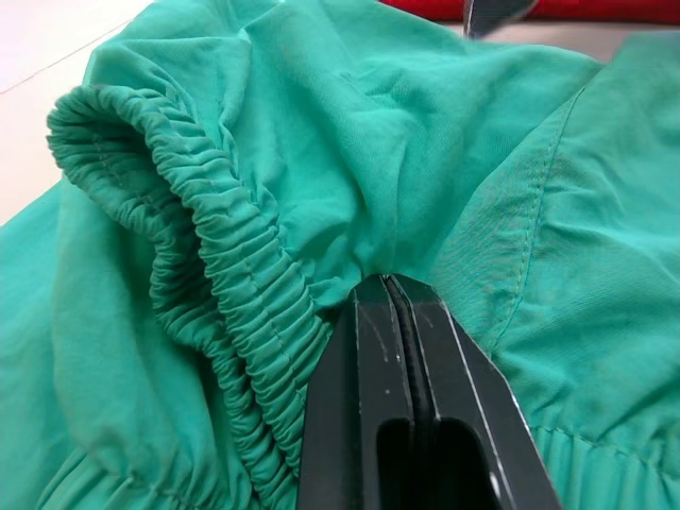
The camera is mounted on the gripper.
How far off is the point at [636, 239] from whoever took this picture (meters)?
0.093 meters

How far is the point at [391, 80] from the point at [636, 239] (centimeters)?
7.4 centimeters

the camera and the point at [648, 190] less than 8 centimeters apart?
no

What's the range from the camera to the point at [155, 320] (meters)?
0.080 meters

